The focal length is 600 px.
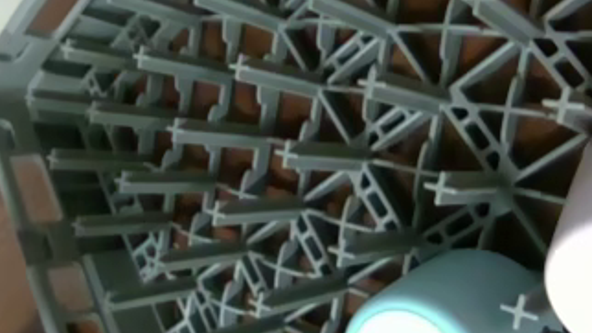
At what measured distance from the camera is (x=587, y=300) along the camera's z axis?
0.660 ft

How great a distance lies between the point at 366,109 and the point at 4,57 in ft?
0.933

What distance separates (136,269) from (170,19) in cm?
19.1

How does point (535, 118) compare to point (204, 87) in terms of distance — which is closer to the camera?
point (535, 118)

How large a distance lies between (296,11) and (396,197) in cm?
12.9

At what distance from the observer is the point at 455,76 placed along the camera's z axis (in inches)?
12.91

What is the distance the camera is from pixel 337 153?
1.038 ft

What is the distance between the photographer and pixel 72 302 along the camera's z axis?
40.2 centimetres

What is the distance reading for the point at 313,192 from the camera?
0.366 m

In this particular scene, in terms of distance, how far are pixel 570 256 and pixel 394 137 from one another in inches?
5.91

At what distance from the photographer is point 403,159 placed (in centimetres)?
34.2

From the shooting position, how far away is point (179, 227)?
0.429 meters

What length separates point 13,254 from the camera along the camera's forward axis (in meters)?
0.576

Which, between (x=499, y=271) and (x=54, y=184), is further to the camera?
(x=54, y=184)

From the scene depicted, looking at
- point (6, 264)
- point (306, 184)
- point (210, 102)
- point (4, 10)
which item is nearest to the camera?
point (306, 184)

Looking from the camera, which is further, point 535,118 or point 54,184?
point 54,184

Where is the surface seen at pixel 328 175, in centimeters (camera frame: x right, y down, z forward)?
(1.8, 0.6, 36.9)

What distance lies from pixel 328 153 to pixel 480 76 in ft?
0.286

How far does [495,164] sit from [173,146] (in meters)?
0.225

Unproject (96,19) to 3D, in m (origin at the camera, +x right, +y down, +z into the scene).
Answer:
(-0.155, -0.114, 0.447)

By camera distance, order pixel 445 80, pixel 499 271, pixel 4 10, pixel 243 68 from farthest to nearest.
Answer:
1. pixel 4 10
2. pixel 445 80
3. pixel 243 68
4. pixel 499 271

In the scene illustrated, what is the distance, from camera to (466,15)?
0.322 metres

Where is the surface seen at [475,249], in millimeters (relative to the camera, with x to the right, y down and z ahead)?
(90, 42, 318)
